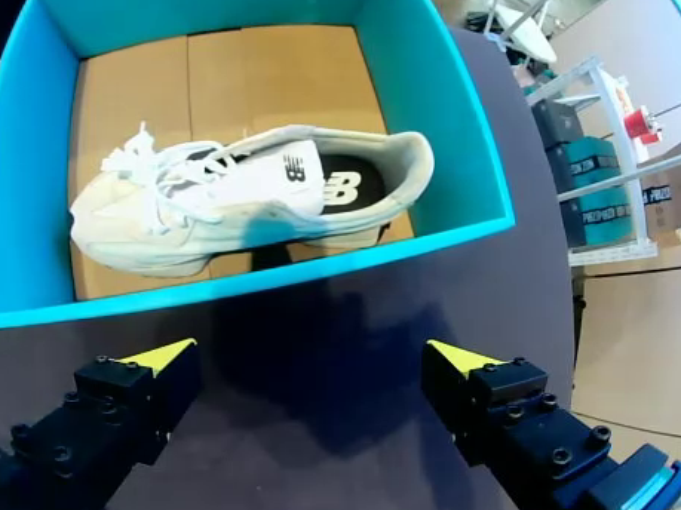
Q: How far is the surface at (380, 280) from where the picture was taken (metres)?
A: 0.318 m
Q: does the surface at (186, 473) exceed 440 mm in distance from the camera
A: no
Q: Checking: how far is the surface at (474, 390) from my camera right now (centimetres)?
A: 7.7 cm
